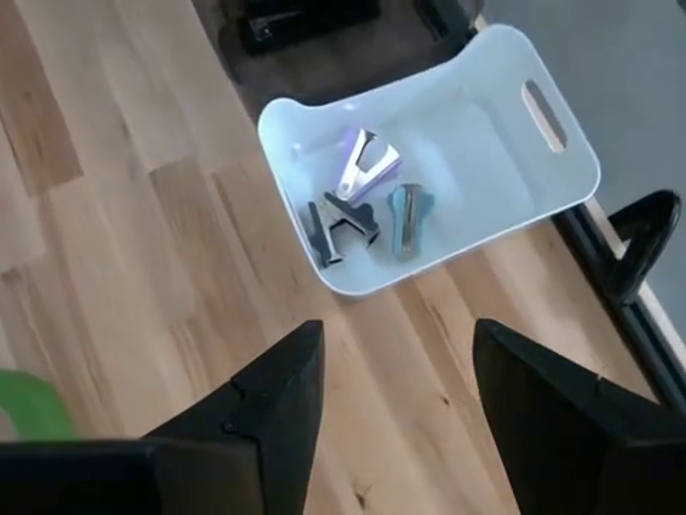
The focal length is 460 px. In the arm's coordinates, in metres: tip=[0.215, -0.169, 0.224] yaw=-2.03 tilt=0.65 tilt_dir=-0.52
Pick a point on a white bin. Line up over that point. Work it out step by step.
White bin: at (523, 163)
Going straight down, the gripper lands at: (359, 375)
Error right in the picture ~ 0.128 m
Error up in the picture ~ 0.163 m
Picture right, in the arm's axes = (cos(yaw), sin(yaw)) = (cos(-2.03), sin(-2.03)) = (-0.443, -0.896)
Picture up, in the arm's axes = (-sin(yaw), cos(yaw)) = (0.896, -0.443)
Move = error right * picture right + error up * picture up = 0.128 * (-0.443, -0.896) + 0.163 * (0.896, -0.443) = (0.089, -0.187) m
Goal = tip + move = (0.215, -0.169) + (0.089, -0.187) = (0.304, -0.356) m
Distance to move = sqrt(0.089**2 + (-0.187)**2) = 0.207 m
Lined up before the move (within 0.02 m)? 0.207 >= 0.02, so no
